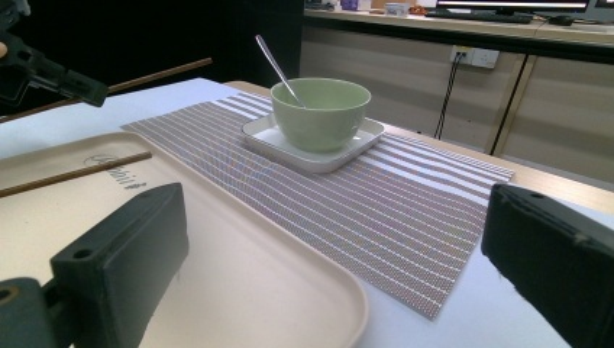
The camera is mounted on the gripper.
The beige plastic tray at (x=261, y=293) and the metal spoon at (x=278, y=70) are 11.7 in apart.
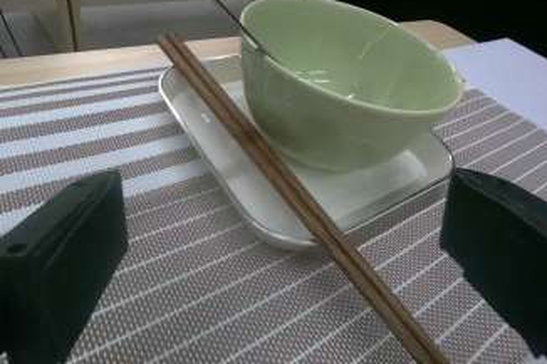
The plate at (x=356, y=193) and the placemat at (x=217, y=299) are 3.9 in apart.
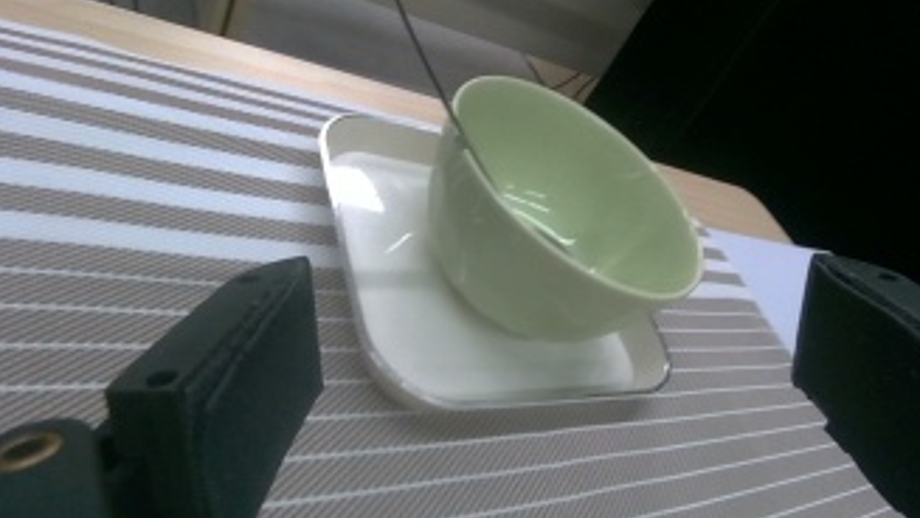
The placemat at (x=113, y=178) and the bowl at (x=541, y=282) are 6.0 in apart.
